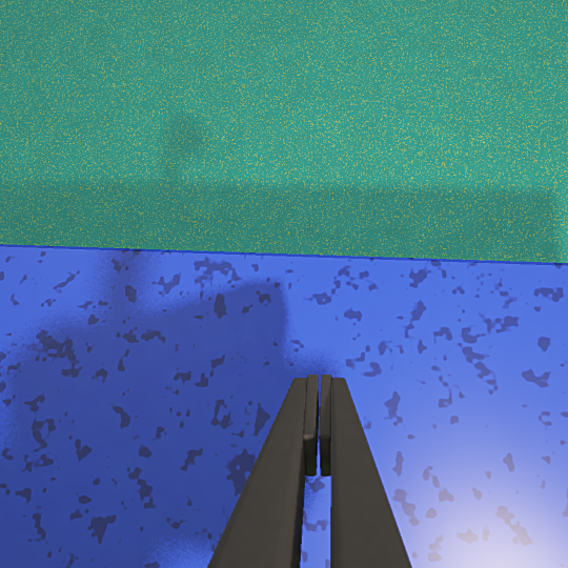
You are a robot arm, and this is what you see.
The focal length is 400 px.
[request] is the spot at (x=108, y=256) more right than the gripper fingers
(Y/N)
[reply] N
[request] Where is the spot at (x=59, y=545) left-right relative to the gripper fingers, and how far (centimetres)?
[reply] left 10.4 centimetres
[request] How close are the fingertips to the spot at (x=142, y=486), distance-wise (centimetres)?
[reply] 11.1 centimetres
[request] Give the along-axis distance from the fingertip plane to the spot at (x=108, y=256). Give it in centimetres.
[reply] 9.9 centimetres
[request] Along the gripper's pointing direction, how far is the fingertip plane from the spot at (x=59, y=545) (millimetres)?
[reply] 12 millimetres
